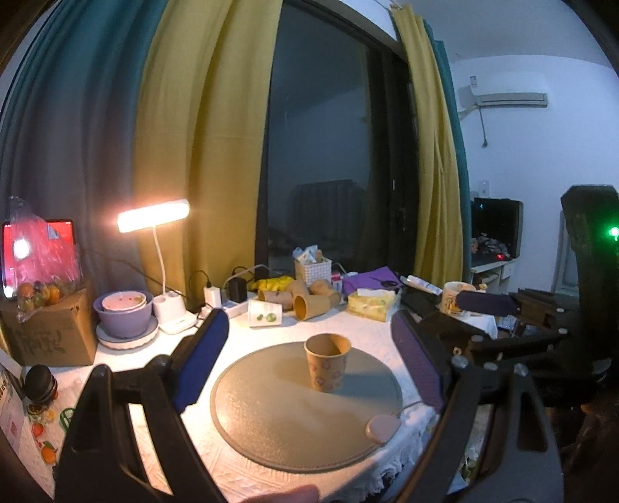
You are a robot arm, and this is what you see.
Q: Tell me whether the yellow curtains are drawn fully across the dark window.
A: No, the dark window is left uncovered between them.
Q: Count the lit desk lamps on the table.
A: one lamp
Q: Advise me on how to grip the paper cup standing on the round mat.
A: Gently by its sides, without crushing it
Q: Identify the one closer to the camera: the surface at (164,277) or the surface at (444,264).
A: The surface at (164,277).
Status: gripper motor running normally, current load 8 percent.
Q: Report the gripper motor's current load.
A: 8 percent
Q: how much further back is the surface at (286,299) compared to the round grey mat located at (271,422)
Answer in inches.
A: 15.0 inches.
Q: How far apart, point to point, are the round grey mat located at (271,422) and the surface at (370,111) in inches?
A: 61.1 inches.
